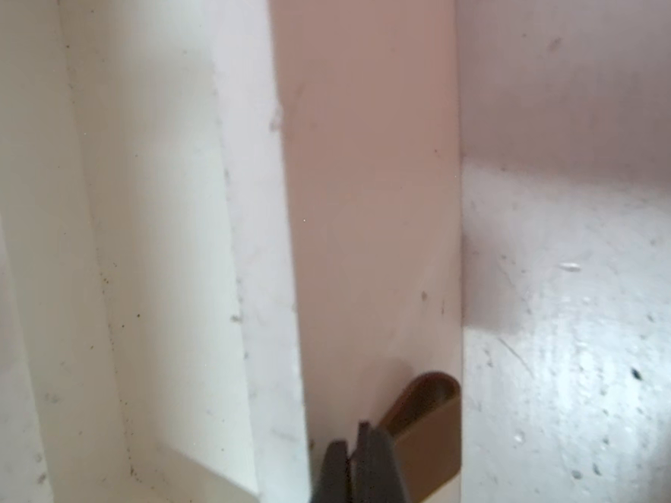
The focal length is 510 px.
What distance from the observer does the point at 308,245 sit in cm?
8.4

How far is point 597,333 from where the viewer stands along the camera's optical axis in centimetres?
13.5

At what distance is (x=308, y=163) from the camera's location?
3.23 inches

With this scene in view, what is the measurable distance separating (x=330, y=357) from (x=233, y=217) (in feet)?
0.093

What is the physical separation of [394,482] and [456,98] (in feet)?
0.291

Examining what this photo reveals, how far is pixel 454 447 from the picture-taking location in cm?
12.3

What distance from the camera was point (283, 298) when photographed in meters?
0.083

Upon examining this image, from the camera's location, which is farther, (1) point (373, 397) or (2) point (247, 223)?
(1) point (373, 397)

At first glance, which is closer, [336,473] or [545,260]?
[336,473]

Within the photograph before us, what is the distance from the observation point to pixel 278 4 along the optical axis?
0.237ft

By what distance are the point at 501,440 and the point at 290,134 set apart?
0.123 m

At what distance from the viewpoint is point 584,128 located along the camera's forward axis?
0.120 m

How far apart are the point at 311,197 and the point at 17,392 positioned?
12.8 cm

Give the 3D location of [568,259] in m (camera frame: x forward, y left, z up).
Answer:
(0.133, -0.061, -0.001)

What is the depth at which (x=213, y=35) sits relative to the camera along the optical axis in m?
0.076

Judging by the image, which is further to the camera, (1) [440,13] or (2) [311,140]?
(1) [440,13]

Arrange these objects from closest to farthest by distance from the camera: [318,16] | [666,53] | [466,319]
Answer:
[318,16] → [666,53] → [466,319]

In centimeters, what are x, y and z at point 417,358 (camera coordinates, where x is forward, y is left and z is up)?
(12.4, -1.9, -2.3)

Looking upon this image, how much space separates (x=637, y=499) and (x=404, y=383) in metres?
0.077

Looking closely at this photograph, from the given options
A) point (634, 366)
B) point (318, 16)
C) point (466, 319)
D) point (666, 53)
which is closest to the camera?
point (318, 16)

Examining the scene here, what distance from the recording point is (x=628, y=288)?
0.127 meters

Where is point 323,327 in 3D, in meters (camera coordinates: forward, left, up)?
(0.090, 0.002, -0.012)

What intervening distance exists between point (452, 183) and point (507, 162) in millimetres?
16
